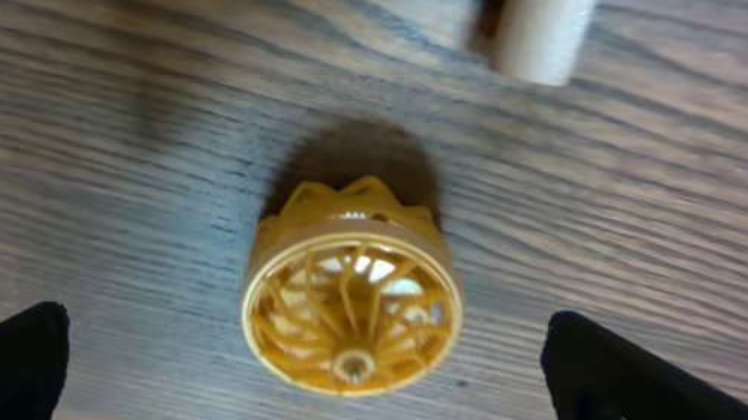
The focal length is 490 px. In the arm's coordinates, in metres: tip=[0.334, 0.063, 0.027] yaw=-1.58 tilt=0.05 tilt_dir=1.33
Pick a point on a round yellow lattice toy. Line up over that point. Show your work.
Round yellow lattice toy: pixel (353, 305)
Where the gripper would land: (308, 290)
Offset right in the picture ~ 0.010 m
Offset up in the picture ~ -0.003 m
Picture right, in the arm's axes = (cos(yaw), sin(yaw)) = (cos(-1.58), sin(-1.58)) = (-0.009, -1.000)
Picture up, in the arm's axes = (-sin(yaw), cos(yaw)) = (1.000, -0.009)
Move = offset right * picture right + offset up * picture up = 0.010 * (-0.009, -1.000) + (-0.003) * (1.000, -0.009) = (-0.003, -0.010) m
New position = tip + move = (0.334, 0.063) + (-0.003, -0.010) = (0.331, 0.053) m
Length of the move = sqrt((-0.003)**2 + (-0.010)**2) = 0.010 m
Lined up before moving (within 0.02 m)? 0.010 < 0.02, so yes
